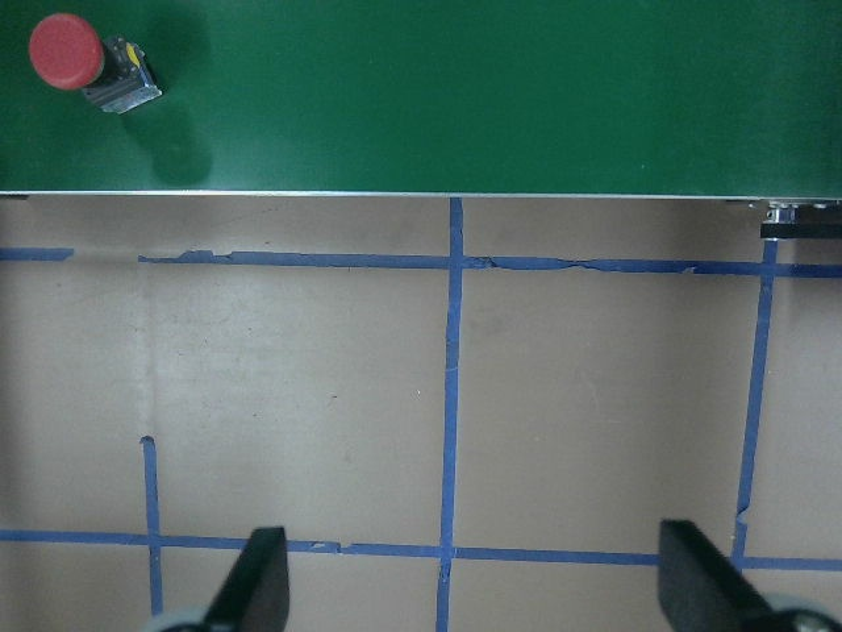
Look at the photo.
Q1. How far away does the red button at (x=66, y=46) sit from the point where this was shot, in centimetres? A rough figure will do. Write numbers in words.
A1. Thirty-four centimetres

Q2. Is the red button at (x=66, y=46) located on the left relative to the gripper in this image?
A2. Yes

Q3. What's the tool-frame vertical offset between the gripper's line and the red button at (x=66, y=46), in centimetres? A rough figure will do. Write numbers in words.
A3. Up by nineteen centimetres

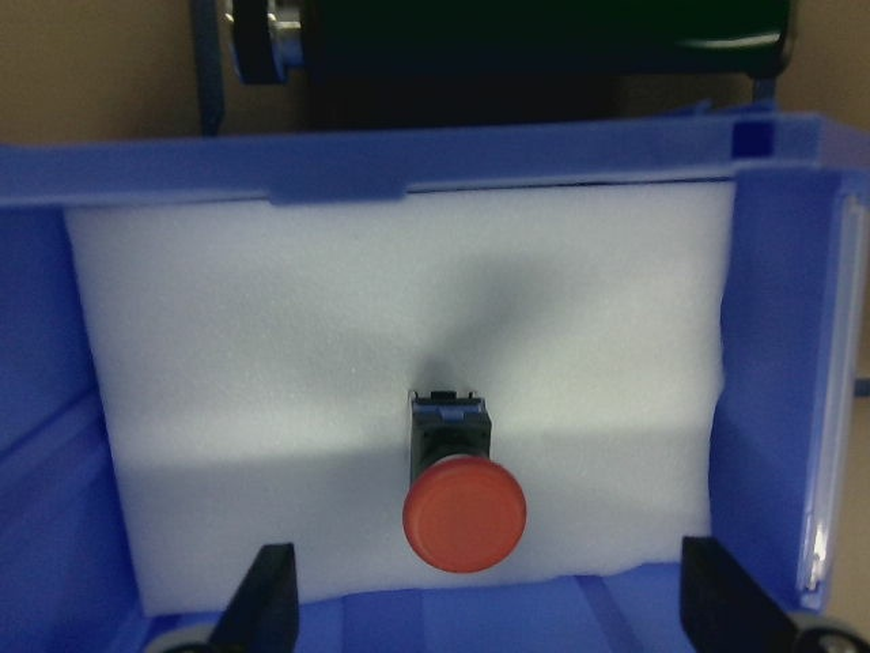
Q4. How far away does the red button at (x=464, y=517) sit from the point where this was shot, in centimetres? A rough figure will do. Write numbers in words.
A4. Nineteen centimetres

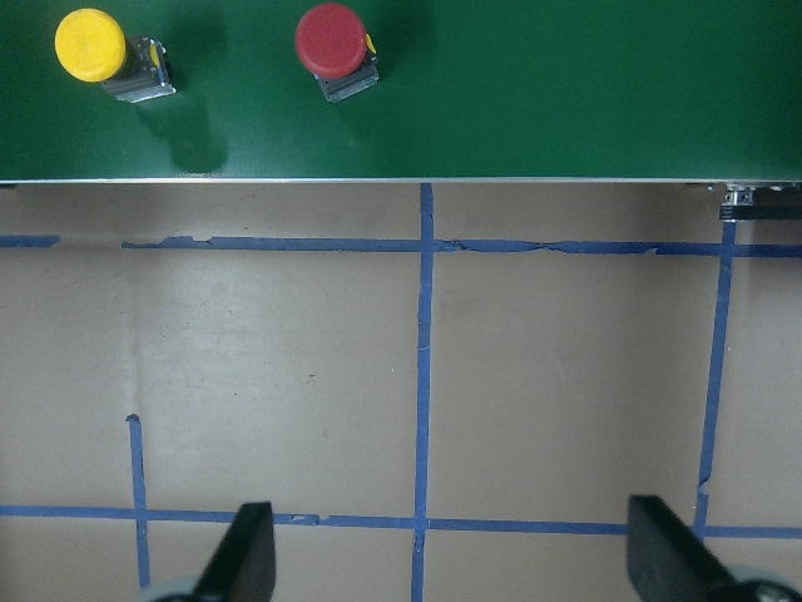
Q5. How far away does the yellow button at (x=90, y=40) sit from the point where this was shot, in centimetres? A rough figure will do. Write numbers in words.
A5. Thirty-two centimetres

